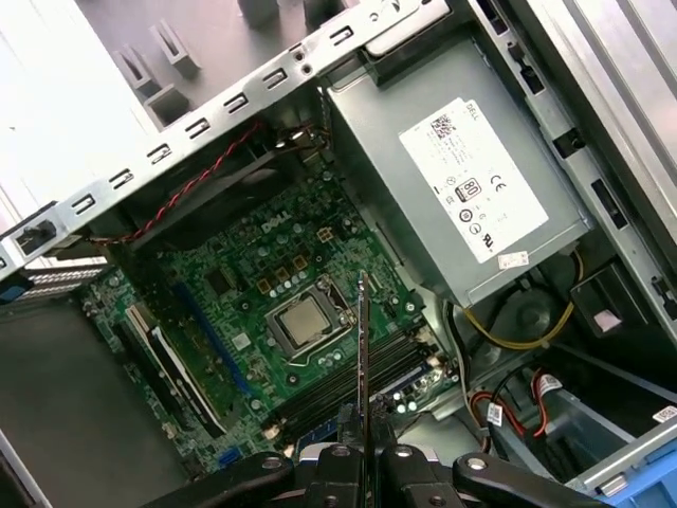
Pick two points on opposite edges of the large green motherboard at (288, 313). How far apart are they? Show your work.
Actual size ≈ 24.3 cm
Opposite edges: (134, 381), (392, 268)
Apparent size = √((392 - 134)² + (381 - 268)²) = 282 px
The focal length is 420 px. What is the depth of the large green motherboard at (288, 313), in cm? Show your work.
Distance = focal length · actual size / apparent size = 420 · 24.3 / 282 = 36.2 cm
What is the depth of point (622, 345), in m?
0.278
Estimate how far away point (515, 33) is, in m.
0.201
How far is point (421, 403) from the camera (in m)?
0.364
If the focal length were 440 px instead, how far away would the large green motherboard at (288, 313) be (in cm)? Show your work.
Distance = focal length · actual size / apparent size = 440 · 24.3 / 282 = 37.9 cm
